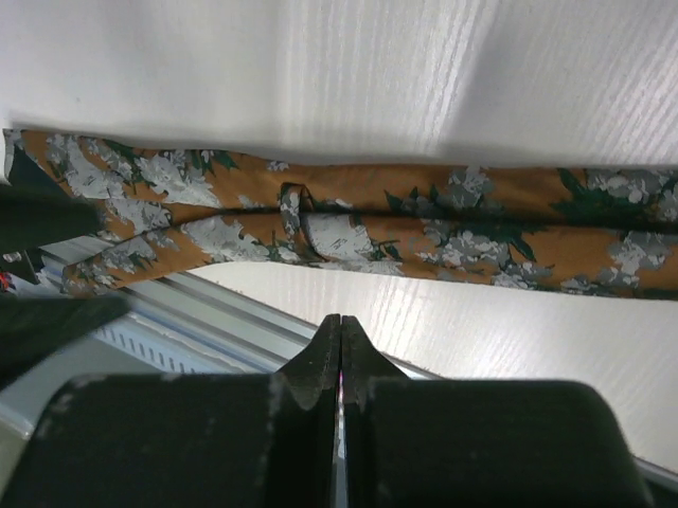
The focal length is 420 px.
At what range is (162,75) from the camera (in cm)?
22.3

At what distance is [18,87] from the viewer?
0.908 ft

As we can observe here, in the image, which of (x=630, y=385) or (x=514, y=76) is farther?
(x=630, y=385)

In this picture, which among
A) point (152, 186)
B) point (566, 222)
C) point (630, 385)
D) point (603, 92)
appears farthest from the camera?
point (152, 186)

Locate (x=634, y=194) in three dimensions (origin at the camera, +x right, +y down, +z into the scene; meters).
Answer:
(0.117, -0.030, 0.163)

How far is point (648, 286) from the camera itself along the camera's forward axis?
0.174m

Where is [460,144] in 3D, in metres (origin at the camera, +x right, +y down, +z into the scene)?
(0.051, -0.055, 0.182)

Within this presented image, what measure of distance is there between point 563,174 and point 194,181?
0.664 ft

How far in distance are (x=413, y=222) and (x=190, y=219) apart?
16.0cm

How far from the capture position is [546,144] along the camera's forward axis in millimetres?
168

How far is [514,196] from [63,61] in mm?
279

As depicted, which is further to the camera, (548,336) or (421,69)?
(548,336)

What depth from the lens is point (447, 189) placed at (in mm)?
192

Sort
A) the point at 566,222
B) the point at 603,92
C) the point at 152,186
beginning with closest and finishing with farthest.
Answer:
the point at 603,92 → the point at 566,222 → the point at 152,186

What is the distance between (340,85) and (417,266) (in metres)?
0.097

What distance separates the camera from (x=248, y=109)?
215 mm

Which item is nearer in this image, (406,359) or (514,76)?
(514,76)

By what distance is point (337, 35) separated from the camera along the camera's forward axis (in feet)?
0.575

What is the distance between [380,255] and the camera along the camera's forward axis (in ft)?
0.719

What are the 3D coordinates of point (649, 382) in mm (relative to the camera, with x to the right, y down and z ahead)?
(161, 62, 215)

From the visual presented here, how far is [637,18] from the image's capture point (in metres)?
0.134

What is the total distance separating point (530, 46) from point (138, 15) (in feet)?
0.636

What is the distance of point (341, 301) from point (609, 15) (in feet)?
0.654
